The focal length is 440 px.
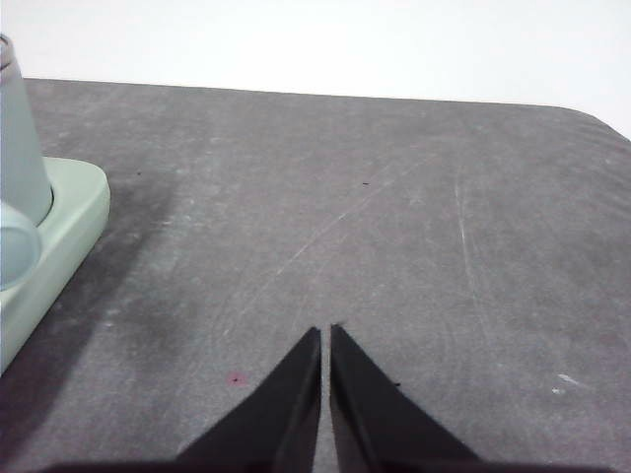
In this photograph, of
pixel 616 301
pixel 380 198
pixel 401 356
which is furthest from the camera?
pixel 380 198

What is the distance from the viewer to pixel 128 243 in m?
0.342

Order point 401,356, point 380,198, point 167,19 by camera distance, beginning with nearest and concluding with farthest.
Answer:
1. point 401,356
2. point 380,198
3. point 167,19

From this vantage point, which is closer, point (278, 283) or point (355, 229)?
point (278, 283)

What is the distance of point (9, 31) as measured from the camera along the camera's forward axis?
629mm

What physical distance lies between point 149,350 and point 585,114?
2.353 ft

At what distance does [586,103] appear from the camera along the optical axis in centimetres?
70.7

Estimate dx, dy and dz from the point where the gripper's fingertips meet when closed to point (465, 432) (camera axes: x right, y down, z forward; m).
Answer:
(0.073, 0.072, 0.108)

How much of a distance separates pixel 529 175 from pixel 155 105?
1.562ft

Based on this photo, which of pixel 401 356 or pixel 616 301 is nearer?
pixel 401 356

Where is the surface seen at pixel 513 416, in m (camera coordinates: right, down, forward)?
(0.102, 0.098, 0.241)

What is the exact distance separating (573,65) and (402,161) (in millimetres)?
378

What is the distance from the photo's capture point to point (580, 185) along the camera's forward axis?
18.96 inches

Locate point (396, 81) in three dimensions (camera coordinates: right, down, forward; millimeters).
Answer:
(112, -236, 683)

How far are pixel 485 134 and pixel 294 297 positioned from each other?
0.409 meters

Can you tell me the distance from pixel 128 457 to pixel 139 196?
0.815 feet

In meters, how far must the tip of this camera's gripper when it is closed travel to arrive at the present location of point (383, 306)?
0.186

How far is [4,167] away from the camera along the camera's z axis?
228 millimetres

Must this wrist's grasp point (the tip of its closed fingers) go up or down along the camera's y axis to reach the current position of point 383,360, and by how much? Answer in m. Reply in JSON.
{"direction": "down", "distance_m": 0.045}

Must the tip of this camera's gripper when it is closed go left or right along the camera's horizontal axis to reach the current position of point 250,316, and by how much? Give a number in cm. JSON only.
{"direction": "left", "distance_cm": 4.8}

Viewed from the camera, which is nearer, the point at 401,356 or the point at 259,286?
the point at 401,356

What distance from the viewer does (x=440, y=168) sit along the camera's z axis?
0.491m

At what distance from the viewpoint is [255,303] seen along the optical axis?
298mm

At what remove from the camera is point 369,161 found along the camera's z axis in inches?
19.54

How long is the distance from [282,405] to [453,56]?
2.252ft

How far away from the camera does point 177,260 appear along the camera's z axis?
0.329 meters

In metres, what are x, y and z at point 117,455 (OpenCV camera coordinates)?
(-0.096, 0.103, 0.208)
